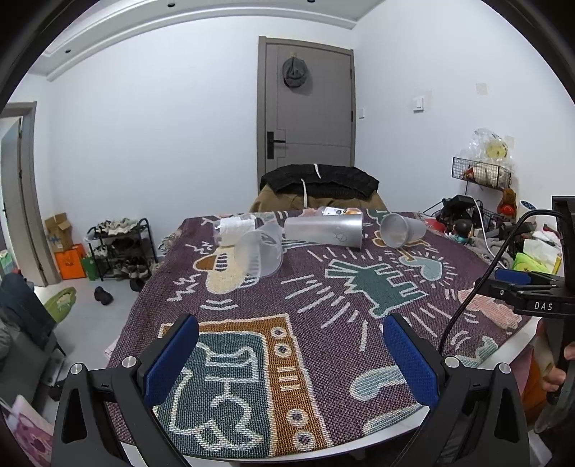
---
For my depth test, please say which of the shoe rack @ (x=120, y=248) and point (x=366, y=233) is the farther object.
the shoe rack @ (x=120, y=248)
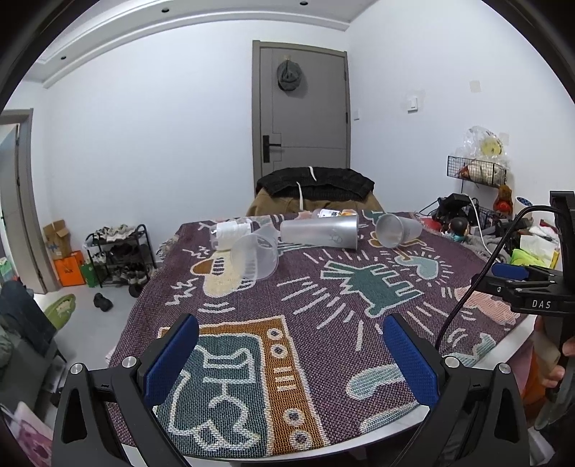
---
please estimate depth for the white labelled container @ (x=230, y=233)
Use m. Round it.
0.5 meters
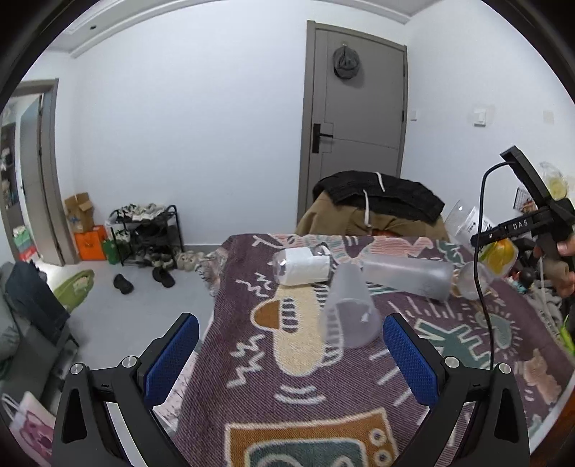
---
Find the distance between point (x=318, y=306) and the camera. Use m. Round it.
0.4 meters
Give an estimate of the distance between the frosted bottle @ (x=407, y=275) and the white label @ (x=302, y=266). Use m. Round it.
0.2 meters
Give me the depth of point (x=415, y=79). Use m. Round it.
1.2 meters
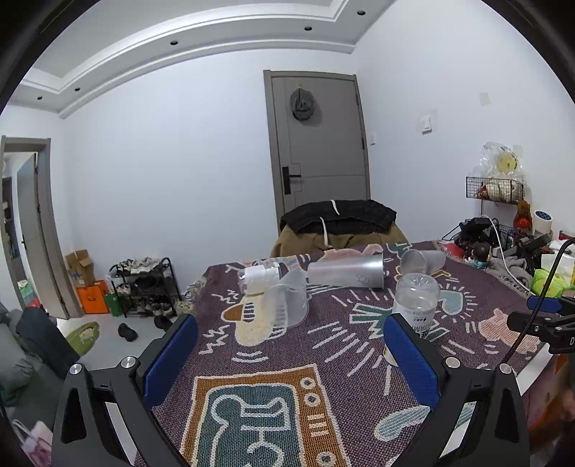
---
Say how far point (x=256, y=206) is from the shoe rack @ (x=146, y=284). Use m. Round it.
1.2 meters
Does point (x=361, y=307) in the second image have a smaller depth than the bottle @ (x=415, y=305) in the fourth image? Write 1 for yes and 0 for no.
0
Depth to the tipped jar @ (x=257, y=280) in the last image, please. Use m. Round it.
0.5 meters
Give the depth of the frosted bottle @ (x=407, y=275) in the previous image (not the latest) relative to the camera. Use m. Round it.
0.4 meters
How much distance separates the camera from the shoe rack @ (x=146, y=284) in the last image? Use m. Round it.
1.7 meters
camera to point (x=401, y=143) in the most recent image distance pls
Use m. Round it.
1.3 meters
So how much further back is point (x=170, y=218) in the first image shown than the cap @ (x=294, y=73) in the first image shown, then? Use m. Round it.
0.4 meters
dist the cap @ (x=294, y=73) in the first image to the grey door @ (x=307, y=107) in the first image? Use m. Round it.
0.3 meters
